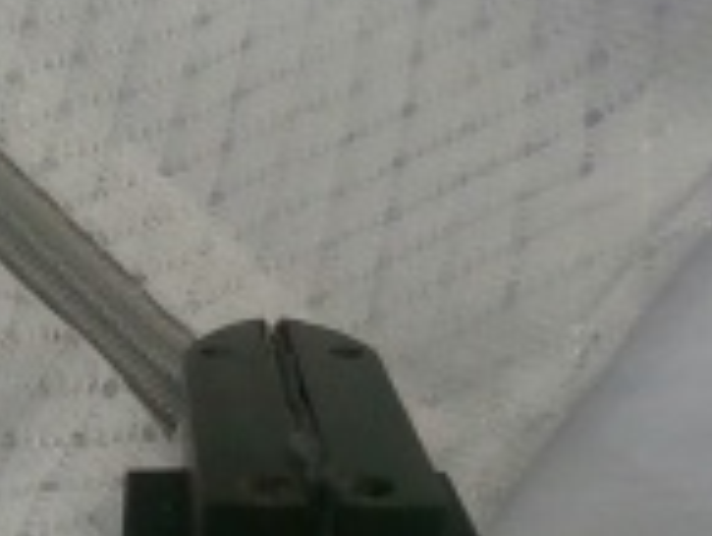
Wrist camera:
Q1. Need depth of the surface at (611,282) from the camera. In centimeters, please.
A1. 12.1 cm.

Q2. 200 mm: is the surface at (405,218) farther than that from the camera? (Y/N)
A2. N.

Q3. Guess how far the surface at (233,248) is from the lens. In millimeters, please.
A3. 116 mm.

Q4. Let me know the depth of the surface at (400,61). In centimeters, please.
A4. 13.7 cm.

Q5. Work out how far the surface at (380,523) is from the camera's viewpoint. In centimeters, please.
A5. 7.4 cm.

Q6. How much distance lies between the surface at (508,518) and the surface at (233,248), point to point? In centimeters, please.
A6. 4.0 cm.

